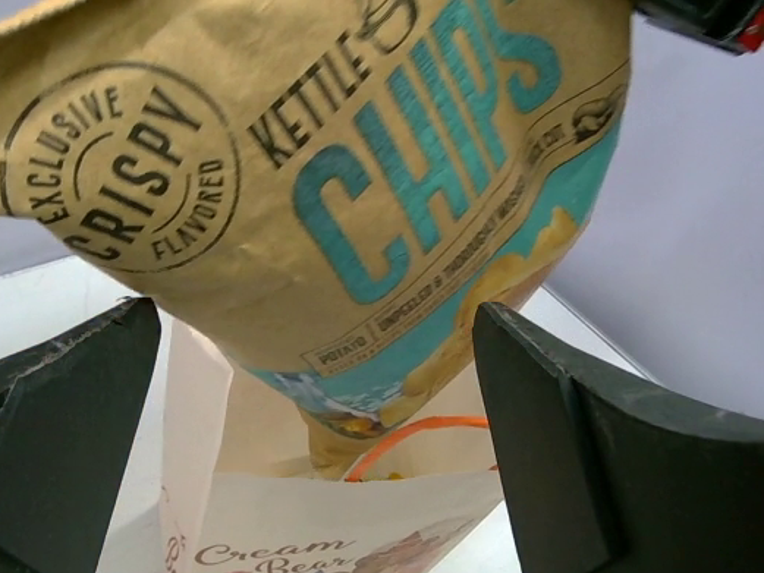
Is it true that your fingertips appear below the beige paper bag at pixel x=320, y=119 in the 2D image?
yes
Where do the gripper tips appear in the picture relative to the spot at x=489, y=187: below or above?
below
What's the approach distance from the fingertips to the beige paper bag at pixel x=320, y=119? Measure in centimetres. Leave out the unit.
2.9
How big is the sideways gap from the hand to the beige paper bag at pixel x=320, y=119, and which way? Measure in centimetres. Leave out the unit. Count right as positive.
+0.2
